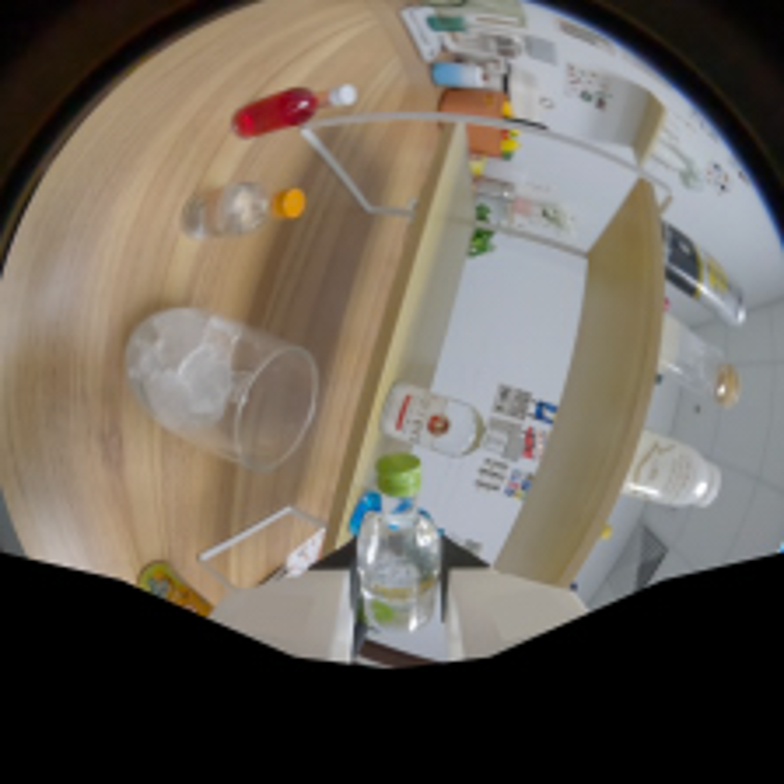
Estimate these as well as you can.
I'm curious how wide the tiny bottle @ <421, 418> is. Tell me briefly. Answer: The width of the tiny bottle @ <421, 418> is 0.032 m.
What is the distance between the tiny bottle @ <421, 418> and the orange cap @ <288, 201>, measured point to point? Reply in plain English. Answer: Straight-line distance, the tiny bottle @ <421, 418> to the orange cap @ <288, 201>: 0.155 m.
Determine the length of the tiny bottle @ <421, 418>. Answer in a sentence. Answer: The object referred to as the tiny bottle @ <421, 418> is roughly 0.064 m long.
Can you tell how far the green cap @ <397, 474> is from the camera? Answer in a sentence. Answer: By my estimate, the green cap @ <397, 474> is 0.101 m from the camera.
